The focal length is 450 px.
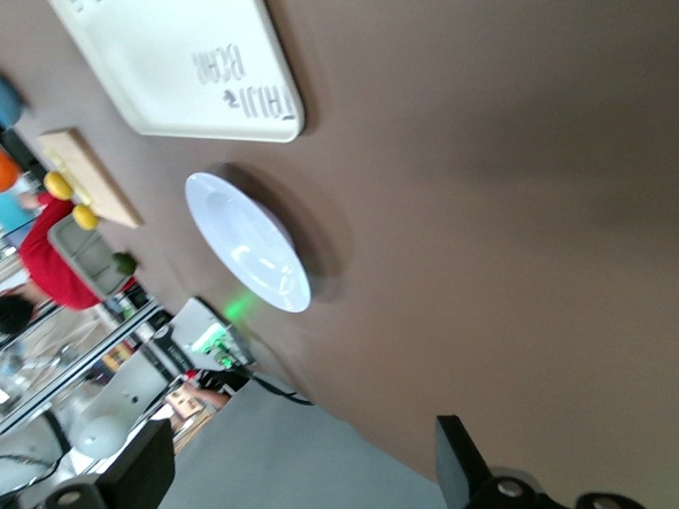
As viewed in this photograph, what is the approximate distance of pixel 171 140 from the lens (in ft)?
1.952

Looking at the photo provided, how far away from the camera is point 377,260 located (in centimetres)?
44.5

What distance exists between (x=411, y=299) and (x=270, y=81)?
244mm

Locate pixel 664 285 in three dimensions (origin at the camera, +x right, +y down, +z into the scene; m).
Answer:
(0.189, 0.018, 0.258)

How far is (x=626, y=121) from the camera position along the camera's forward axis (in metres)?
0.217

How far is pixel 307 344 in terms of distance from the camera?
761 mm

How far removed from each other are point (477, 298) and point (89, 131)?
0.785 meters

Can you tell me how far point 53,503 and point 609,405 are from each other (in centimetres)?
38.3

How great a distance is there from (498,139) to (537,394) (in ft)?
0.843

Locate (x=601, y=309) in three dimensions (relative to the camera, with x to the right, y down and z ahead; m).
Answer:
(0.176, 0.037, 0.299)

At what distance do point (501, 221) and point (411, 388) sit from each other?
345mm

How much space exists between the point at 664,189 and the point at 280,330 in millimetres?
673

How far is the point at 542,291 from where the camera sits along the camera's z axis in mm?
324

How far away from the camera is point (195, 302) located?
1.089 m

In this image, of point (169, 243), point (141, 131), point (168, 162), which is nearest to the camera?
point (141, 131)

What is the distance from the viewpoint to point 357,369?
67.4 centimetres

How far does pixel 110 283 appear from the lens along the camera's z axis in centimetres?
209.8

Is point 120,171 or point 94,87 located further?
point 120,171

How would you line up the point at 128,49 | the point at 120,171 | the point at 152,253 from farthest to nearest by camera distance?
the point at 152,253 → the point at 120,171 → the point at 128,49

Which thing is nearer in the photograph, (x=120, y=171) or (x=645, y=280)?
(x=645, y=280)

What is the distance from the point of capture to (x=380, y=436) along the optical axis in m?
0.820

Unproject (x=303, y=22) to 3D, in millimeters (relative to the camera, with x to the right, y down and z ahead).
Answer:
(-25, -164, 314)

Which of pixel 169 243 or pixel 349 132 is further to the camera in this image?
pixel 169 243
